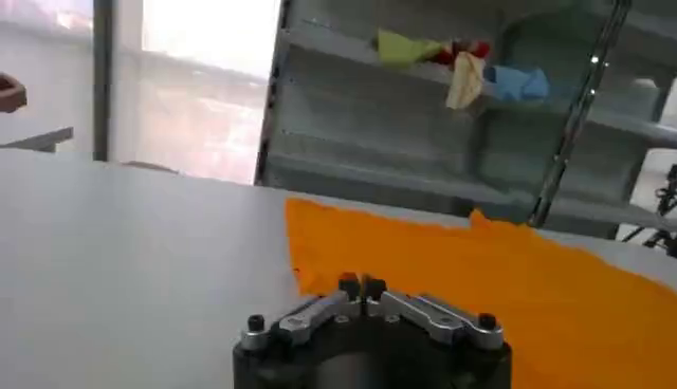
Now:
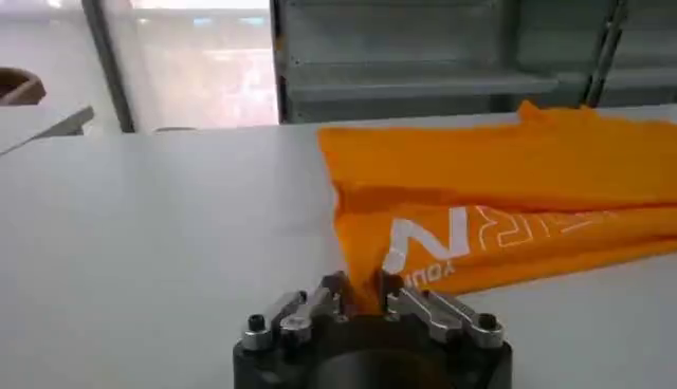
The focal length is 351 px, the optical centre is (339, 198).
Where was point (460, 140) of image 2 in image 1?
[417, 233]
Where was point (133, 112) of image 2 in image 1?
[111, 140]
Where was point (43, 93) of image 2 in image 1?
[23, 103]
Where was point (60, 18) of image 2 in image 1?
[66, 41]
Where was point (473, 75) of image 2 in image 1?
[440, 176]
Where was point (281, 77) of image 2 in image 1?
[266, 140]
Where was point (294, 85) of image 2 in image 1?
[276, 150]
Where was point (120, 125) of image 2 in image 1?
[93, 149]
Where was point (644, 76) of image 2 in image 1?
[582, 208]
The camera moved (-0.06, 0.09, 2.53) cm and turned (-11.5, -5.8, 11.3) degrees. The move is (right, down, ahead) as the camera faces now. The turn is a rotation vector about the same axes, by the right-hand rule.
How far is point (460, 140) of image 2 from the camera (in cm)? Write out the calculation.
In image 1: (417, 233)
Lens distortion: small
With the camera's turn undone = (417, 233) rotated by (11.5, 5.8, -11.3) degrees = (454, 143)
Disparity in x = 454 - 460 = -6 px, too small to triangulate
Depth ≈ 46.3 cm
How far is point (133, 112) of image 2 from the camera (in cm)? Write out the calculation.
In image 1: (111, 140)
Lens distortion: small
With the camera's turn undone = (111, 140) rotated by (11.5, 5.8, -11.3) degrees = (137, 113)
Disparity in x = 137 - 133 = 4 px, too small to triangulate
Depth ≈ 153.0 cm
